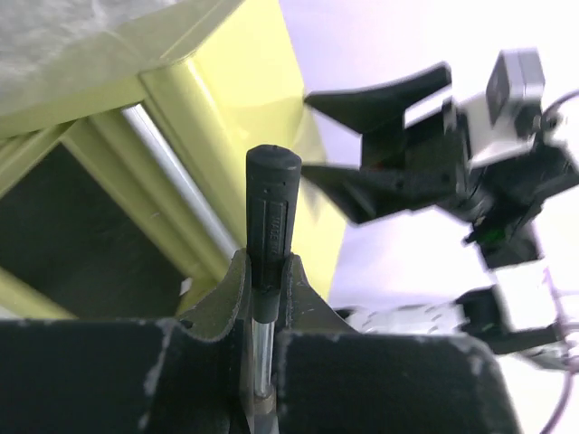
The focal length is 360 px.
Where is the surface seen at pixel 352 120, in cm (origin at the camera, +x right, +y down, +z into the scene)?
(6.1, -9.4, 33.7)

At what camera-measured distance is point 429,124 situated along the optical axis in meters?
0.312

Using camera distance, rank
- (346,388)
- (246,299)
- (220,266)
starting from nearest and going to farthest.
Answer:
(346,388) < (246,299) < (220,266)

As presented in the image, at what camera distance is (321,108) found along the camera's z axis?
0.325 m

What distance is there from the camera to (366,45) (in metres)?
0.681

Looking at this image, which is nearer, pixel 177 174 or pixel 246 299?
pixel 246 299

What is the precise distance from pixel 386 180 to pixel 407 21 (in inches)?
20.50

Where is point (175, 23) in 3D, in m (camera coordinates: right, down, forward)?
(-0.077, -0.133, 0.238)

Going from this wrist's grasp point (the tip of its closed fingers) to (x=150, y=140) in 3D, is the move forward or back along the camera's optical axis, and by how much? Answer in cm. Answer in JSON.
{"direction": "forward", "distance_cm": 7.5}

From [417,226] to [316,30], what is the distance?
0.497 metres

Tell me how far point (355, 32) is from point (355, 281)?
0.626 meters

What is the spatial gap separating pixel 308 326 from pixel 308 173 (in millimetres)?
222

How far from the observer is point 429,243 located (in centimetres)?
88.0

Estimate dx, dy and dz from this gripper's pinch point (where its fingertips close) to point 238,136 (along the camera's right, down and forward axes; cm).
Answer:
(-2.5, -6.9, 6.8)

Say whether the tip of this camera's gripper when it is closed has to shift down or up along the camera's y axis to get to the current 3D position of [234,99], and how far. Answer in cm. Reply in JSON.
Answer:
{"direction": "up", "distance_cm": 8.9}

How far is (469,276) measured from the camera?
2.968ft

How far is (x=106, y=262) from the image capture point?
0.319 metres

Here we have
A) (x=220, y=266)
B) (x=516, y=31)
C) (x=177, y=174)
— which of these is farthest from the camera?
(x=516, y=31)

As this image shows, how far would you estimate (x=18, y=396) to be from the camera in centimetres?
3.0

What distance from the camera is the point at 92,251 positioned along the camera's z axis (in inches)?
12.13

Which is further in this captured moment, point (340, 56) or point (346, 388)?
point (340, 56)

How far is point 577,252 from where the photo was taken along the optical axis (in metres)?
0.768

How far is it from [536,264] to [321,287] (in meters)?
0.260

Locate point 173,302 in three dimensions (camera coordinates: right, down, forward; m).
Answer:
(-0.129, 0.093, 0.395)

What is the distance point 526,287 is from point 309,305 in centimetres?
46.8

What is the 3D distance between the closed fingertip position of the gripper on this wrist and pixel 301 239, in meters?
0.164

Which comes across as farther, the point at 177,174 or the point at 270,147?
the point at 177,174
